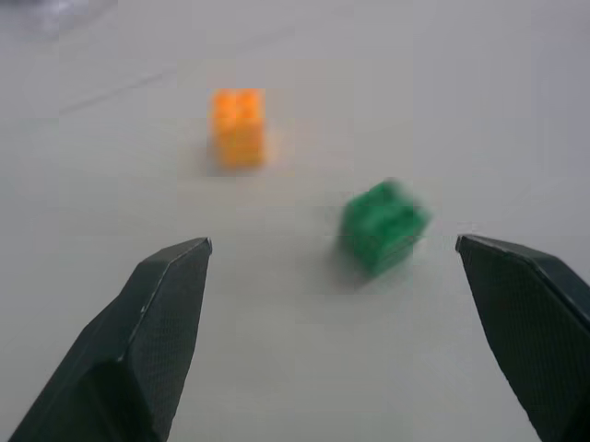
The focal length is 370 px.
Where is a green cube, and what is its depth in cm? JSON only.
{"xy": [382, 226], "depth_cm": 16.7}
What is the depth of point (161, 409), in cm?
6.5
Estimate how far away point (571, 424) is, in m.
0.06
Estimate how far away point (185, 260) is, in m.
0.08
